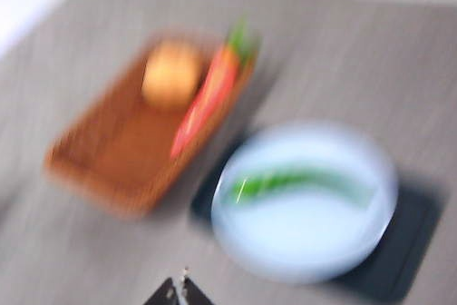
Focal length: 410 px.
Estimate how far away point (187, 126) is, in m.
0.573
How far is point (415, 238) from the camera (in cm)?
45.0
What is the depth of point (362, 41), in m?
0.670
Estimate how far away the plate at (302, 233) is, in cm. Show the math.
Actual size ~ 19.8 cm
Edges: (222, 174), (385, 228)
Size in the image = sqrt((385 - 222)**2 + (228 - 174)**2) = 172 px
Depth = focal length * actual size / size in the image = 410 * 19.8 / 172 = 47.2 cm
